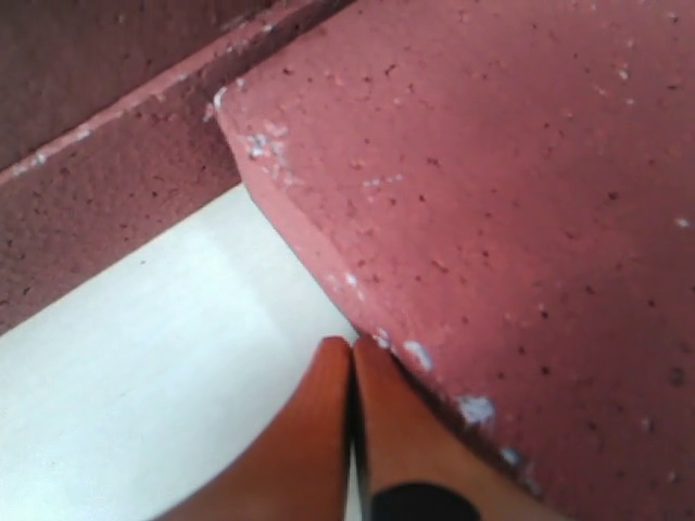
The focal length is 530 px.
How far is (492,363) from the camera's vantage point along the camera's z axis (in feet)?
0.29

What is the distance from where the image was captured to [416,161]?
0.332ft

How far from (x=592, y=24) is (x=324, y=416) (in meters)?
0.09

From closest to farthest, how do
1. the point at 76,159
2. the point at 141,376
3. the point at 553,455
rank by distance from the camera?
the point at 553,455
the point at 76,159
the point at 141,376

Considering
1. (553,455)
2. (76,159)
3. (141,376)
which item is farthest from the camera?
(141,376)

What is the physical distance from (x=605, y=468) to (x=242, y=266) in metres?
0.10

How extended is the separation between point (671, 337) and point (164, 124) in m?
0.10

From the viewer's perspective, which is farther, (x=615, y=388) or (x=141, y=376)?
(x=141, y=376)

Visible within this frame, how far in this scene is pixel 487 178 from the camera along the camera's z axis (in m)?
0.10

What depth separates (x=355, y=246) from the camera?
3.81 inches

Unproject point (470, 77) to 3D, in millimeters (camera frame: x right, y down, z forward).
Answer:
(25, -31, 106)

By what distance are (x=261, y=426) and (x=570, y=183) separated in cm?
8.9

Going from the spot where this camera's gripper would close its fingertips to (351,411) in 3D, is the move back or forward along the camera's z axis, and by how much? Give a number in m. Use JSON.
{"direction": "back", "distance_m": 0.022}

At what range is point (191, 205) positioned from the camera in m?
0.15

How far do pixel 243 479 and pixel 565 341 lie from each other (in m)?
0.06

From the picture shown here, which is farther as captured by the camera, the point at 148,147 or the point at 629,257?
the point at 148,147

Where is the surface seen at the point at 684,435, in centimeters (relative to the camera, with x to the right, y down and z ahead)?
(5.3, 3.1, 8.4)

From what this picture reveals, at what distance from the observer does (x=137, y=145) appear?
0.371 feet

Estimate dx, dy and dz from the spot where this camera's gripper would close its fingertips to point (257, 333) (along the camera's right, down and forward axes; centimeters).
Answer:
(-2.4, -0.7, 1.8)

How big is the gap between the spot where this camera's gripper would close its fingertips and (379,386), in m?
0.03

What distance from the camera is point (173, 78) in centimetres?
10.5

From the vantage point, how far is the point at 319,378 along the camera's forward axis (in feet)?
0.31

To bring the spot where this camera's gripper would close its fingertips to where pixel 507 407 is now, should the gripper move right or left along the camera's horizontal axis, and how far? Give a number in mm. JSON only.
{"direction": "right", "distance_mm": 24}

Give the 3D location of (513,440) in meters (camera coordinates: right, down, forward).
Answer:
(0.026, 0.032, 0.085)

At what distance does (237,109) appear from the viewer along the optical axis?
0.353 ft

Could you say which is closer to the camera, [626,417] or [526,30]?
[626,417]

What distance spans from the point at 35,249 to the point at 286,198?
0.06 m
